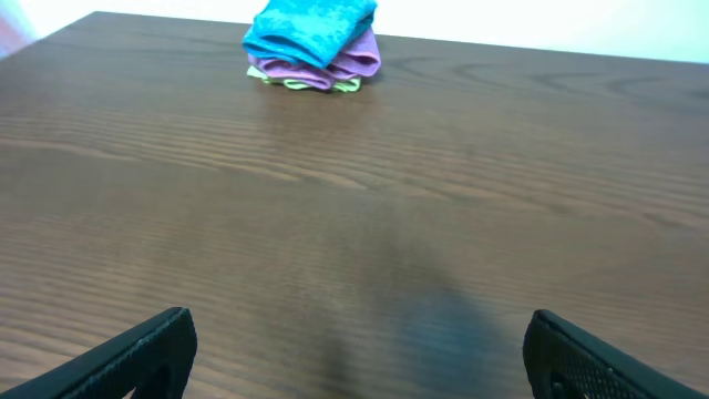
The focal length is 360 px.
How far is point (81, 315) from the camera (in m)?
0.23
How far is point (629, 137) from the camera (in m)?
0.39
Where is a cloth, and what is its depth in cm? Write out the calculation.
Location: (301, 31)
Edges: (246, 34), (361, 34)
Size in the image = 361 - 246 = 115 px
Real size ≈ 13.2 cm
Depth = focal length · real size / size in the image = 360 · 13.2 / 115 = 41.3 cm
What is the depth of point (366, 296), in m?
0.25
